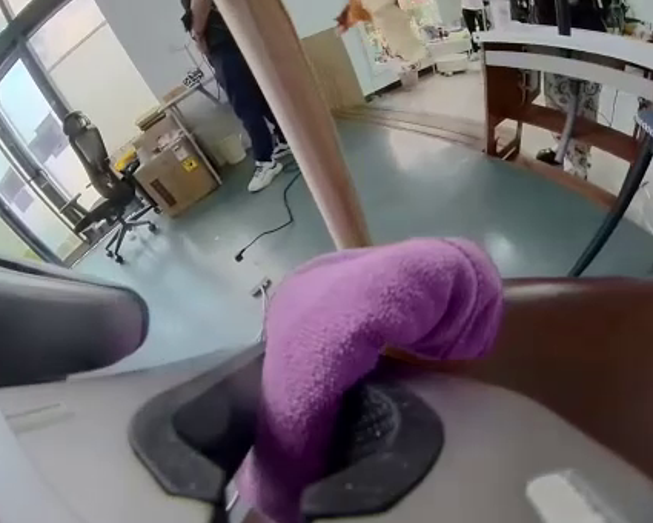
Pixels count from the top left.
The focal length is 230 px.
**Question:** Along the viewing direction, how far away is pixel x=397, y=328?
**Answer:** 6.9 cm or so.

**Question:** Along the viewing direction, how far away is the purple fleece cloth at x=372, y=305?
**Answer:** 7.0 cm or so.

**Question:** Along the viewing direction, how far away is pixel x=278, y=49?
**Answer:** 7.5 cm or so.

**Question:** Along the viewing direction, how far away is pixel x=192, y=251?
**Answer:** 114.1 cm or so.

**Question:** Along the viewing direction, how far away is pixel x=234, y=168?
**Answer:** 176.2 cm or so.

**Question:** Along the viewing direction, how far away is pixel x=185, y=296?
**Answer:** 92.1 cm or so.

